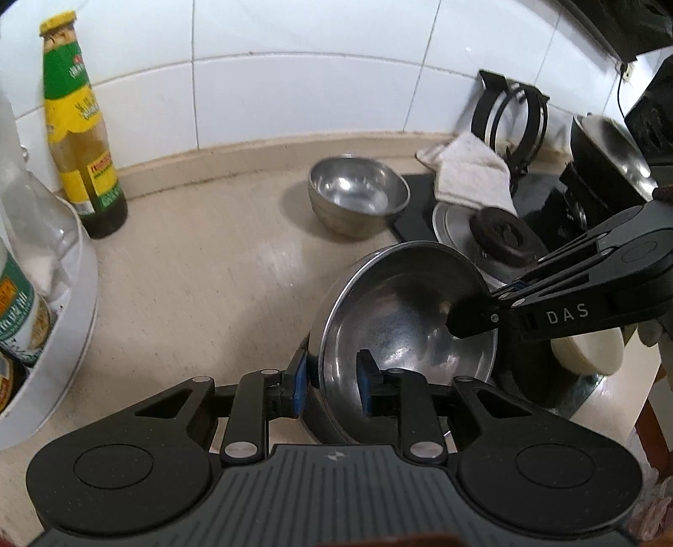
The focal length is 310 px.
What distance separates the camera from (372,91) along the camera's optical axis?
39.9 cm

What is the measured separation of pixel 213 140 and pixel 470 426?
1.378 ft

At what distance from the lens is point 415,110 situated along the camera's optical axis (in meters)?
0.455

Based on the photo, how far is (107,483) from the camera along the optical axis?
0.040 metres

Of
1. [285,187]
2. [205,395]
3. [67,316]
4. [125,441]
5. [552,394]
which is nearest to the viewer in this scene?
[125,441]

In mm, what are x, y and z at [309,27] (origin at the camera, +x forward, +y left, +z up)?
(288, 32, 312)

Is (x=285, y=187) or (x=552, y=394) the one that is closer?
(x=552, y=394)

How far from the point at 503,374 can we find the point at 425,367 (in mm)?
147

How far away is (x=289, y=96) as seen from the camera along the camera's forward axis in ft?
1.179

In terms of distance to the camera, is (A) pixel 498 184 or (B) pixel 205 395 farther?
(A) pixel 498 184

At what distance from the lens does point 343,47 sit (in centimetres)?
32.6

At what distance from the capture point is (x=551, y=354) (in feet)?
0.957

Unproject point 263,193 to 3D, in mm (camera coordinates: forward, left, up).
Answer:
(388, 93, 117)

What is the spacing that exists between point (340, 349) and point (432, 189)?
365 mm

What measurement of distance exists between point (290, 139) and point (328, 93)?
0.086 meters

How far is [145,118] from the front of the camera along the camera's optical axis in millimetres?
292

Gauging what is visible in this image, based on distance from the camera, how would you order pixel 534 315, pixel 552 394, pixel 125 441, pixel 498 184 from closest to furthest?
pixel 125 441 < pixel 534 315 < pixel 552 394 < pixel 498 184

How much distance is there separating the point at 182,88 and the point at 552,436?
0.425 metres

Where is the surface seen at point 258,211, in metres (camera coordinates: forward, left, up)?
(0.364, 0.093, 0.087)

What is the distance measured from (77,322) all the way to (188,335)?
0.106 m

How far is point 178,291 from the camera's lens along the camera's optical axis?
0.279 m

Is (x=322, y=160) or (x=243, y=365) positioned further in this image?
(x=322, y=160)

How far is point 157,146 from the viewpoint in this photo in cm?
32.9
